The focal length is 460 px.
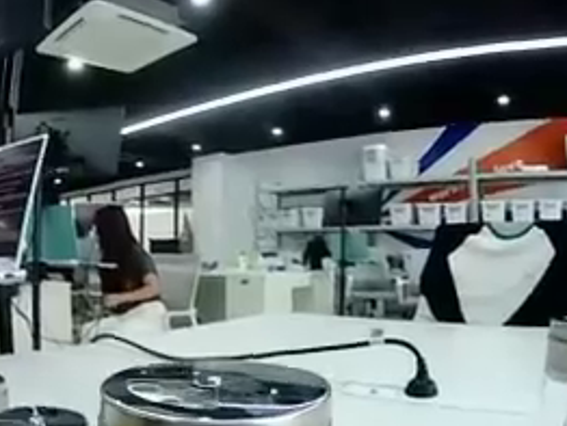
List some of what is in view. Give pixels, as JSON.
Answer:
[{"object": "black cable", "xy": [334, 347]}]

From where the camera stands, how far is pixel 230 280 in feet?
11.724

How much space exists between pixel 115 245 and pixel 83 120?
711 mm

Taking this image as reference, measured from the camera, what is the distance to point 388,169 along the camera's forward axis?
5.392 meters

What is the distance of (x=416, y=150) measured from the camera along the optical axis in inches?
211.84

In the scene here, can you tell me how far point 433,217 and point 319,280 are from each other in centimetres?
158.0

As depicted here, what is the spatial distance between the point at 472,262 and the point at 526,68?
163.85 inches

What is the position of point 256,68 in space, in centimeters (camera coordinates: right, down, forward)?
(-24.6, -150.3, 456.4)

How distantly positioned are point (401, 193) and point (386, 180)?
0.283 meters

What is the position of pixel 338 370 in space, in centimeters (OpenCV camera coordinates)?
(7.7, 20.5, 57.5)

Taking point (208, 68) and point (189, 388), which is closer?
point (189, 388)

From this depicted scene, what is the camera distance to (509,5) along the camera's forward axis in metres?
3.225

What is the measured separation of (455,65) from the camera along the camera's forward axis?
4.504 m

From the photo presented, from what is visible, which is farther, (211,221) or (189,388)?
(211,221)

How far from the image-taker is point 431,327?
0.953 metres

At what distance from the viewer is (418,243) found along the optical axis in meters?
5.043

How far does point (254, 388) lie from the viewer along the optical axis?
9.7 centimetres

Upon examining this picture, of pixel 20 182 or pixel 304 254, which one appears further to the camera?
pixel 304 254
